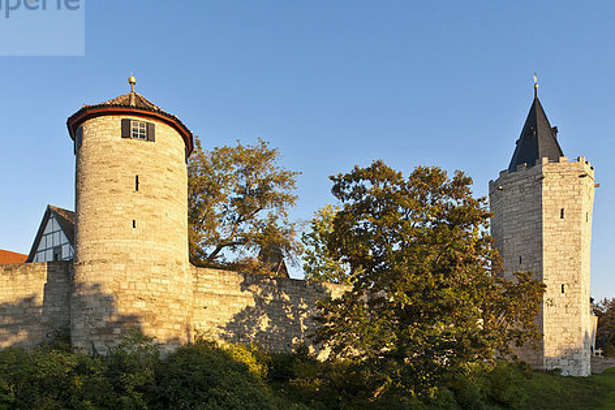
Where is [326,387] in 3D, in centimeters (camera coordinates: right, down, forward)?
(56, 552, 1567)

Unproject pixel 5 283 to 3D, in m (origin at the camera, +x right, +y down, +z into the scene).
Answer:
(-9.08, 2.35, 15.16)

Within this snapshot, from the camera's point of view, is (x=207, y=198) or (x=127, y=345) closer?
(x=127, y=345)

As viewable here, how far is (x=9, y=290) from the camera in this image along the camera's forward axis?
15.1 metres

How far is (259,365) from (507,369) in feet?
39.6

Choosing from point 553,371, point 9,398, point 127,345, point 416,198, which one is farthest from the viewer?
point 553,371

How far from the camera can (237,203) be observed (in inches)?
1014

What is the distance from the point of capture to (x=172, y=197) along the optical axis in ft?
51.9

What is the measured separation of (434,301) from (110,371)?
8.74m

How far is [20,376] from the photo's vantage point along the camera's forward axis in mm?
11759

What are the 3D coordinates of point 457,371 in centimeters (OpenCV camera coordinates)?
(398, 443, 1395)

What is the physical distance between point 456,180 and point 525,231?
56.1 ft

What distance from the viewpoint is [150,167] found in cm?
1533

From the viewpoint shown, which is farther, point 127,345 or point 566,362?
point 566,362

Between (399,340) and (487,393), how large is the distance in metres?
8.04

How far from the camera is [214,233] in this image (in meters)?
25.2

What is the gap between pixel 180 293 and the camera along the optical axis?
50.3ft

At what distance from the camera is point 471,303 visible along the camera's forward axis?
14550 millimetres

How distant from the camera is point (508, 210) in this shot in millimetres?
32164

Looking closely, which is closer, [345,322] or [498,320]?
[345,322]

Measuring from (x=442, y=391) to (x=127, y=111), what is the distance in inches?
551

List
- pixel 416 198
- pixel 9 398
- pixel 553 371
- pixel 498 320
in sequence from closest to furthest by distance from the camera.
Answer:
pixel 9 398 → pixel 416 198 → pixel 498 320 → pixel 553 371

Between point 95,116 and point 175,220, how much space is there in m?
3.88
